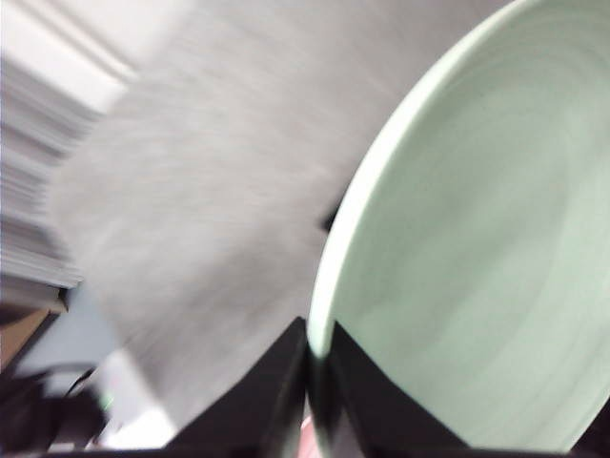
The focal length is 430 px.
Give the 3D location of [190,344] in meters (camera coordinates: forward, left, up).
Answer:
(0.492, 0.140, -0.134)

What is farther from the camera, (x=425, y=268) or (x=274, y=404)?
(x=425, y=268)

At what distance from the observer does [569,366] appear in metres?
0.202

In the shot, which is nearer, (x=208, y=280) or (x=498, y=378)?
(x=498, y=378)

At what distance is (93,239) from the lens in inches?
24.09

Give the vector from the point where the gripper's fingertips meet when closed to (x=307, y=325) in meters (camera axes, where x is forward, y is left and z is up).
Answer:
(-0.016, 0.002, 0.005)

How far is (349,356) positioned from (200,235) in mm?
465

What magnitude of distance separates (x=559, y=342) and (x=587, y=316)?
0.058 feet

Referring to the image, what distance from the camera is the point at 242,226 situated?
513 mm

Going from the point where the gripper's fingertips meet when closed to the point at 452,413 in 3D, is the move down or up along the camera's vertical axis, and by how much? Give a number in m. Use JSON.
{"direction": "down", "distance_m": 0.048}

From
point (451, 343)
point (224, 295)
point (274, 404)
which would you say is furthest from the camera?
point (224, 295)

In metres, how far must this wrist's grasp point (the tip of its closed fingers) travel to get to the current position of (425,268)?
0.052

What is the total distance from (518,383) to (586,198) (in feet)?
0.285

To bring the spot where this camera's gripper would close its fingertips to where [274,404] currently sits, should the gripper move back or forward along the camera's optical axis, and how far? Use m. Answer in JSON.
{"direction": "back", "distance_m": 0.046}

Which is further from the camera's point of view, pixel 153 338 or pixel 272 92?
pixel 272 92

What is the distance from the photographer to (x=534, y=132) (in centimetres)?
15.5

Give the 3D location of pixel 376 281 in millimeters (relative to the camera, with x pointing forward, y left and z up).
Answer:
(135, -20, -17)

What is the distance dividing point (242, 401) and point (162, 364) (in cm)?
46.7

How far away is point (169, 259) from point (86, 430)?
209 mm

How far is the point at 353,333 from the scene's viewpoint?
0.425 feet

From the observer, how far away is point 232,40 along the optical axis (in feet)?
2.048

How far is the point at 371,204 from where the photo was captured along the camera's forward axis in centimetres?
10.3

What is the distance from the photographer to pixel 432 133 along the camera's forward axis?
12.4cm

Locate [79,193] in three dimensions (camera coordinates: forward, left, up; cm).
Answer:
(65.7, 35.4, 5.2)

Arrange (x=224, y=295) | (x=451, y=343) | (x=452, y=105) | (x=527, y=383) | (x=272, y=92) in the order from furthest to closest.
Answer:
(x=272, y=92) > (x=224, y=295) > (x=527, y=383) > (x=451, y=343) > (x=452, y=105)

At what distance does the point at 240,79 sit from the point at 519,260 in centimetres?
49.7

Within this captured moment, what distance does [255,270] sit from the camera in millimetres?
487
